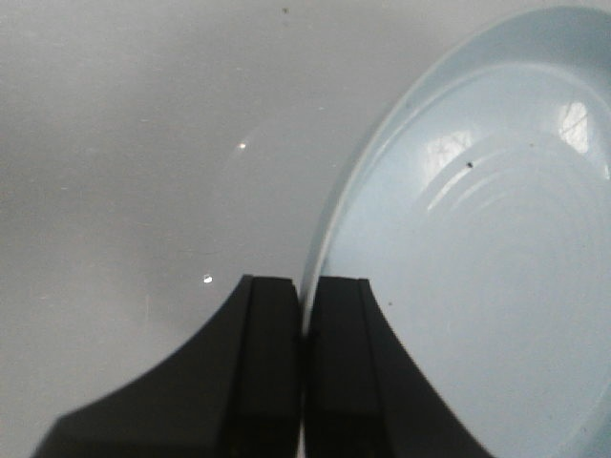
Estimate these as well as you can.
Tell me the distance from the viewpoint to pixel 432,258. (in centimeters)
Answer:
Roughly 14.3cm.
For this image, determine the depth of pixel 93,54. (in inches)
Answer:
I'd say 7.0in.
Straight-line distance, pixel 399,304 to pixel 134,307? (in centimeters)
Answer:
Straight line: 10.9cm.
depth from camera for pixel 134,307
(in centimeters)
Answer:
It's 18.9cm away.
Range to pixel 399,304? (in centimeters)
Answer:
Close to 14.2cm.
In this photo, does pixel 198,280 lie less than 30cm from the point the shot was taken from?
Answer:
yes
